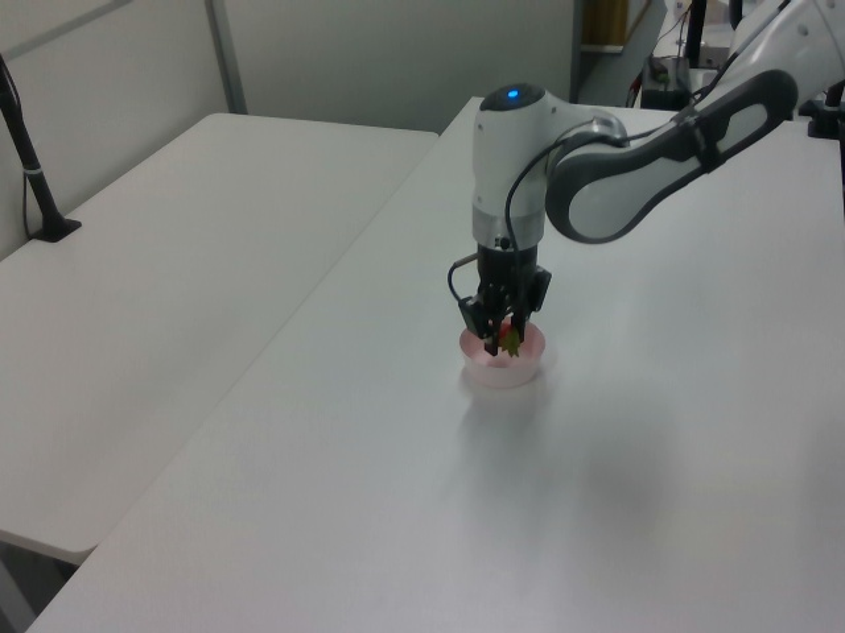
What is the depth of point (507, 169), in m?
0.87
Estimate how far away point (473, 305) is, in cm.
99.8
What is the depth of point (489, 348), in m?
1.06
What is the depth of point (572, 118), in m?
0.86
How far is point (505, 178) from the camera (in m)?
0.88
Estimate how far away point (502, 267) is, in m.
0.96
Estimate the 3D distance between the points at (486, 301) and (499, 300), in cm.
2.0
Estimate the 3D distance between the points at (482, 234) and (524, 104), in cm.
16.4
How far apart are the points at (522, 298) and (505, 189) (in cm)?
18.4
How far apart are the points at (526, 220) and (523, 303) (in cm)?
15.2
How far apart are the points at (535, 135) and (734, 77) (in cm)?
20.2
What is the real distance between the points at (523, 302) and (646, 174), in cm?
28.8
